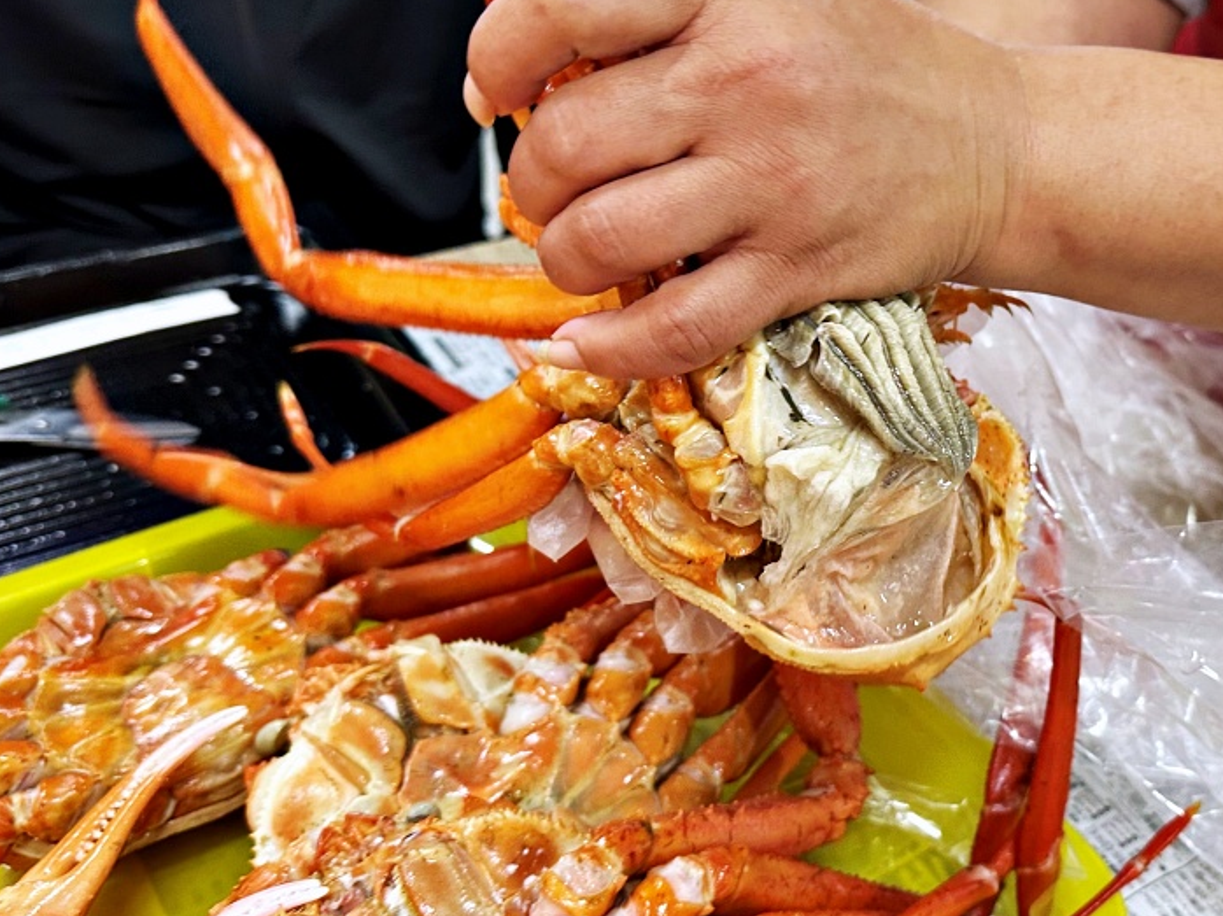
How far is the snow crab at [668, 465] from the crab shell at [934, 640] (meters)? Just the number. 0.076
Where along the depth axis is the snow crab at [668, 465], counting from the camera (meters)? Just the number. 0.405
